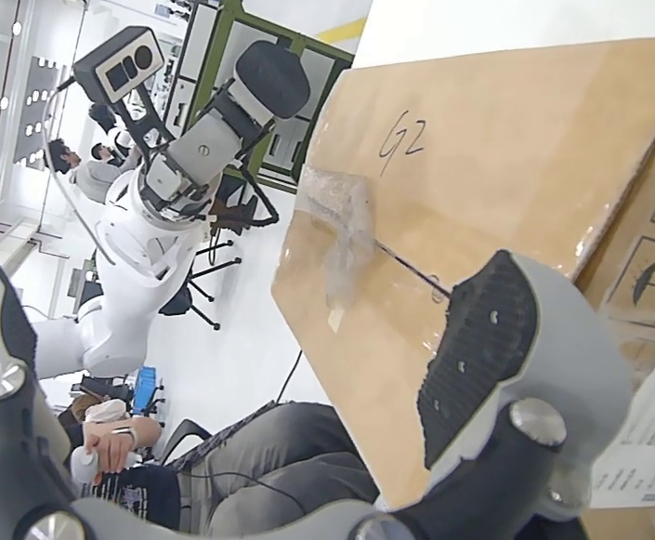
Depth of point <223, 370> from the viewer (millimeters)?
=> 3113 mm
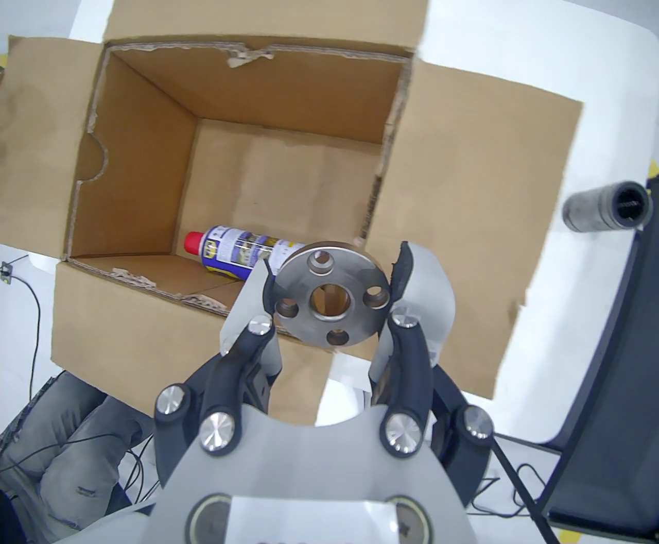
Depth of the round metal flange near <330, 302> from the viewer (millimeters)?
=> 115 mm
